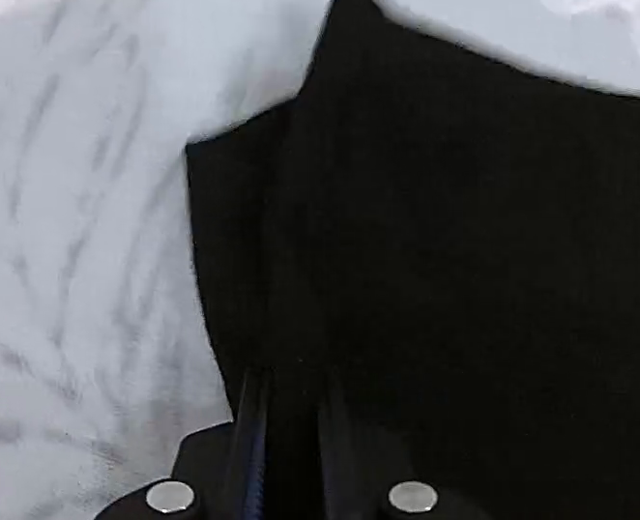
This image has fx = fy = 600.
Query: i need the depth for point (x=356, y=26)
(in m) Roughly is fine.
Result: about 0.15 m
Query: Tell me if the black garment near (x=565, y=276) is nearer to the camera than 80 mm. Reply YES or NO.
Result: NO
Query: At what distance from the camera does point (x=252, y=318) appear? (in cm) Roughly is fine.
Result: about 13 cm
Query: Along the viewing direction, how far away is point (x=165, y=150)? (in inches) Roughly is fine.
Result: about 5 in
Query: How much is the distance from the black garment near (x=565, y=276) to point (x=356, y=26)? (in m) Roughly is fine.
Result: about 0.09 m
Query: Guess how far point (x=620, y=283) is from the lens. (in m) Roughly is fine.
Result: about 0.15 m
